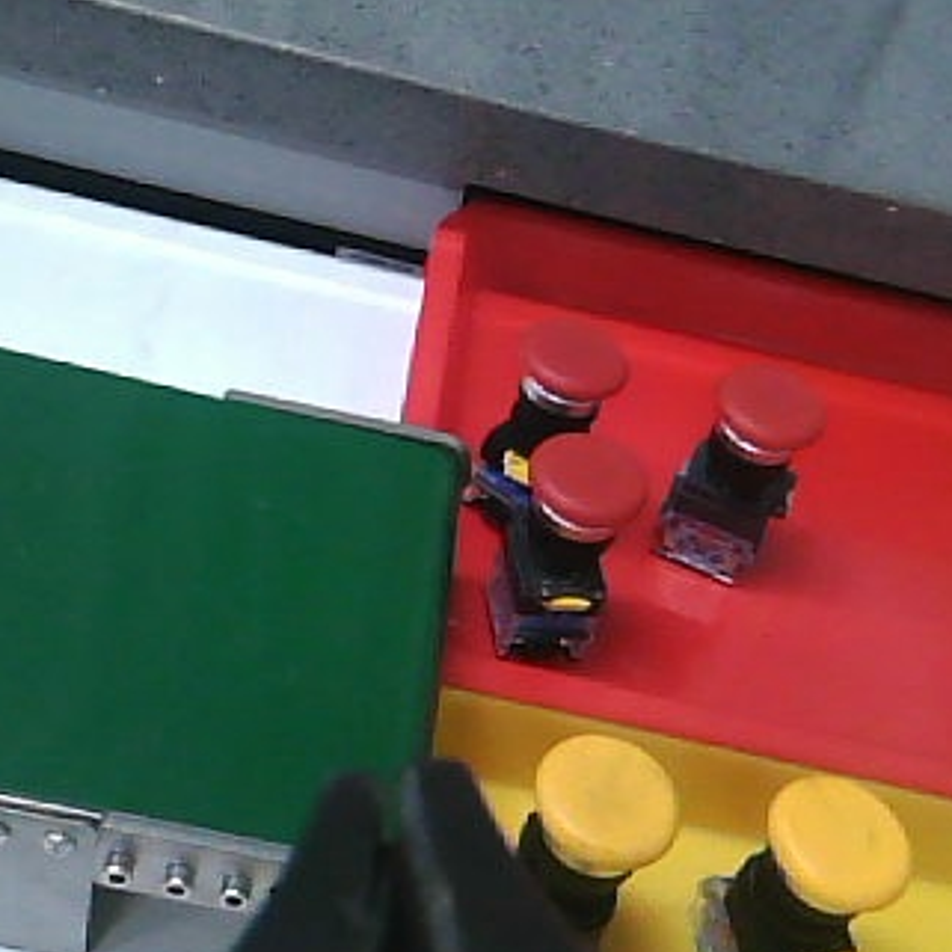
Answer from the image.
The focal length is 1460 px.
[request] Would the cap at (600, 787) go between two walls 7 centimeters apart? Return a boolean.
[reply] True
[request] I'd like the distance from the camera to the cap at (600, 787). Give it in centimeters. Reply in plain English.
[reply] As far as I can tell, the cap at (600, 787) is 37.3 centimeters from the camera.
